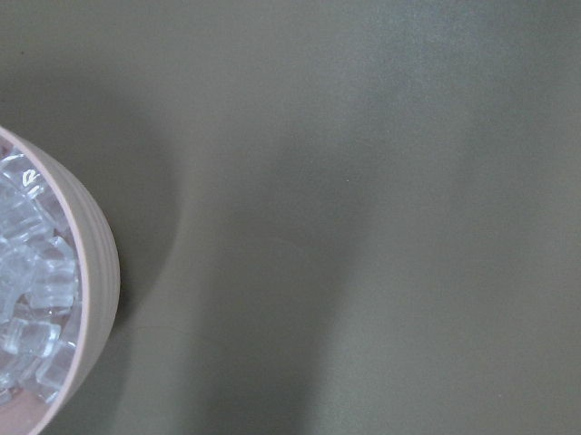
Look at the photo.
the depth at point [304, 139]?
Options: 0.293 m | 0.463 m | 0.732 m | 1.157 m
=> 0.293 m
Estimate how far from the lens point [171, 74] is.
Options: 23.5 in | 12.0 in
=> 12.0 in
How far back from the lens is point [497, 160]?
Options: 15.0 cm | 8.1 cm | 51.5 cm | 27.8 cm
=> 27.8 cm
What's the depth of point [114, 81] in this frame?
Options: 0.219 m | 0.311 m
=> 0.311 m
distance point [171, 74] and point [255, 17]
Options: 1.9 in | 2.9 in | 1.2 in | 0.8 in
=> 2.9 in
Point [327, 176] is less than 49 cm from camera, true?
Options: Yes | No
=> Yes
